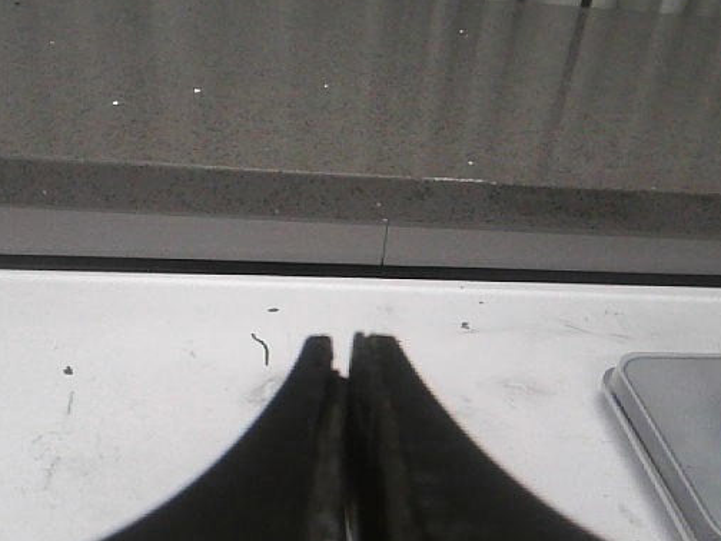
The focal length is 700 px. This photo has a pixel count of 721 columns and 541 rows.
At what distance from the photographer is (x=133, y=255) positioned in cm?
54.8

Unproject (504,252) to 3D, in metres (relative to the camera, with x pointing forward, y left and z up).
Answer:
(0.581, -0.119, 0.015)

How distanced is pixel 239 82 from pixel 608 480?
460 millimetres

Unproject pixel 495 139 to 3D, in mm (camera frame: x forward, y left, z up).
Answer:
(602, -117, 113)

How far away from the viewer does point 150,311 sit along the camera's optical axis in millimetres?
515

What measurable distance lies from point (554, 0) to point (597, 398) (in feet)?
2.596

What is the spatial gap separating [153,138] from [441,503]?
510 mm

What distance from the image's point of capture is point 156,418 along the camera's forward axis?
43.2cm

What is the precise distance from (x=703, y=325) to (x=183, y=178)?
1.380ft

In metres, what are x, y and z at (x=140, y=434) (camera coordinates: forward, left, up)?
(0.422, 0.130, -0.096)

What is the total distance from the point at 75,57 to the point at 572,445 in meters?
0.556

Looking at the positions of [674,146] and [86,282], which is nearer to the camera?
[86,282]

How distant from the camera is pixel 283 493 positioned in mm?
73

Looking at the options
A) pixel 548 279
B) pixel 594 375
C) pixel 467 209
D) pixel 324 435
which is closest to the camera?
pixel 324 435

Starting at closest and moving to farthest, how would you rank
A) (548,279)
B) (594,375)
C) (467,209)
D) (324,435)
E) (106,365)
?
(324,435), (106,365), (594,375), (467,209), (548,279)

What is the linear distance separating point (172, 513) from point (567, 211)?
52.1 centimetres

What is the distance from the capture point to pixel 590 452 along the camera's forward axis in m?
0.445

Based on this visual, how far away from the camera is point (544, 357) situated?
1.695 ft

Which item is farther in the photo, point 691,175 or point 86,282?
point 691,175

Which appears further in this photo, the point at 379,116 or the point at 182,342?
the point at 379,116

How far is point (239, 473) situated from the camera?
78mm

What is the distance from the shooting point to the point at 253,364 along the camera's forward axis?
18.88 inches

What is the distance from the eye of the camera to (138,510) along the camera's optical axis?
38.1cm
